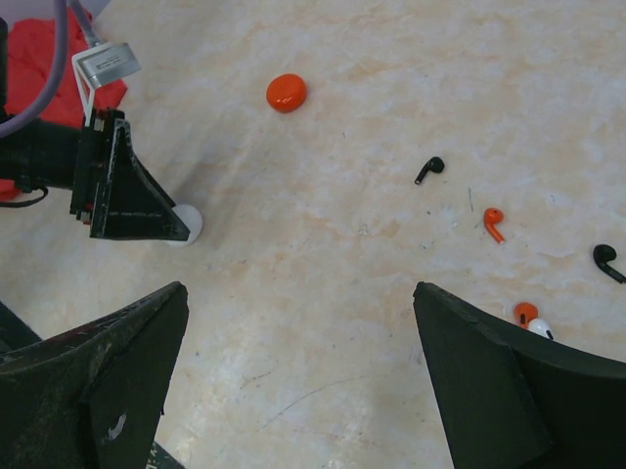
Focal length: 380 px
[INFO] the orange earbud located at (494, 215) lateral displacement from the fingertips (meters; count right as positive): +0.16
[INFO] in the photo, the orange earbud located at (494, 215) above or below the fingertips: above
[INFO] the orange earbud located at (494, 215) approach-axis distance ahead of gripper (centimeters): 14
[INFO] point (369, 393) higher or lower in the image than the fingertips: lower
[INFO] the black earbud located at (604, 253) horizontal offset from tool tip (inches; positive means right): +9
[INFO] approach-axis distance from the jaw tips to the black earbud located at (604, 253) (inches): 4
